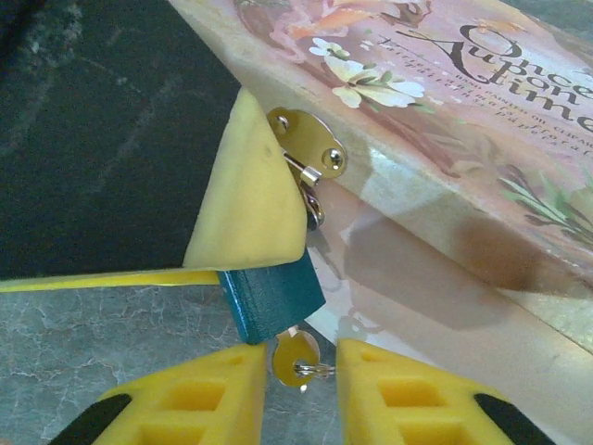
1. Estimate the real-world distance between the surface at (334, 423) and the surface at (112, 268). Answer in mm. No need to be exact. Tell me briefly.
~181 mm
2. How far does the camera sit from the surface at (254, 428)? Answer in mm. No need to be exact. Tell me briefly.
74 mm from the camera.
3. Let me know the depth of the surface at (139, 327). Answer in mm. No need to be exact. Tell me briefly.
Its depth is about 199 mm.
